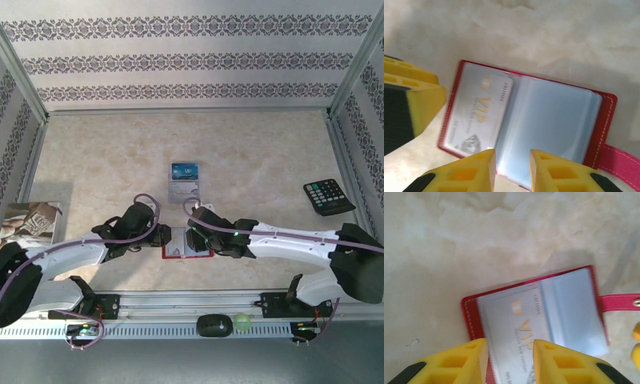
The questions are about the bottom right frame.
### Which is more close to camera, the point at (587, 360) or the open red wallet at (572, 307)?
point at (587, 360)

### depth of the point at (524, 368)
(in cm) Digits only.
13.2

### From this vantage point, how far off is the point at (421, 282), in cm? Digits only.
10.7

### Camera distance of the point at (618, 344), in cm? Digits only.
21.4

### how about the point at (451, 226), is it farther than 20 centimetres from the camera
no

